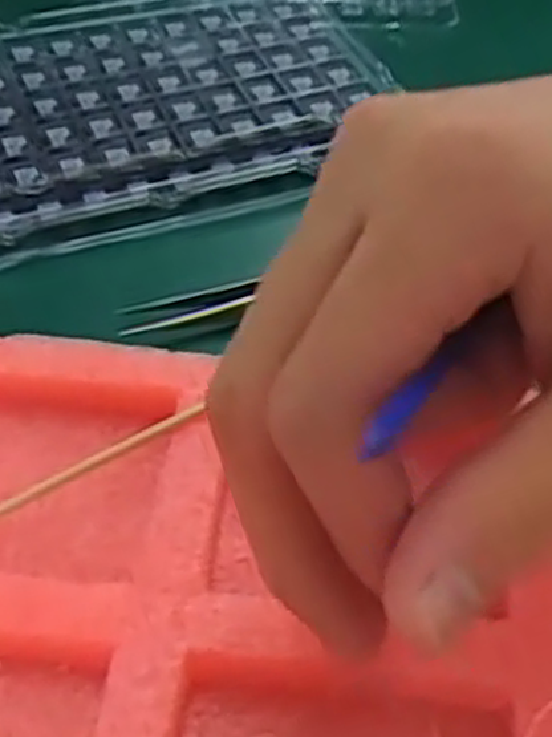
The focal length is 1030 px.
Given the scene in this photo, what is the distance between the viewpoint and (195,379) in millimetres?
254

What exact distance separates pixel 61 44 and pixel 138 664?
0.901 feet

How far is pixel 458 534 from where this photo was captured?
0.158 meters

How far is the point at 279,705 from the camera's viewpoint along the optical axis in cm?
20.8

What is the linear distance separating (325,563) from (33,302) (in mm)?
194

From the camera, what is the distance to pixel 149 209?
341mm

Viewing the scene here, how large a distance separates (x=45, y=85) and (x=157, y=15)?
64mm

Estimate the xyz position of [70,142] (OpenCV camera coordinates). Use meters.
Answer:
(-0.070, -0.078, 0.357)

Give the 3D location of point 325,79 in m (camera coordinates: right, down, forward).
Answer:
(0.019, -0.108, 0.385)

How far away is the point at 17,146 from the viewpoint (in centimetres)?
35.4

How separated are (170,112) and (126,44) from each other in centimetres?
5.2

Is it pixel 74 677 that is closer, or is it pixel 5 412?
pixel 74 677

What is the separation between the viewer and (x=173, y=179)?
1.130 feet

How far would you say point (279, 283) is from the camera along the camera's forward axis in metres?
0.175

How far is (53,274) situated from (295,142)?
0.093m

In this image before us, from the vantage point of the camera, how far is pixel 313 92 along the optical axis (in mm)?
378

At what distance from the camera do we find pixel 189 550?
0.727 ft

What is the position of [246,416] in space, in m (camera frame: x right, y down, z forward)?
(-0.005, 0.008, 0.172)

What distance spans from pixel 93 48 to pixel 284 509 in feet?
0.912
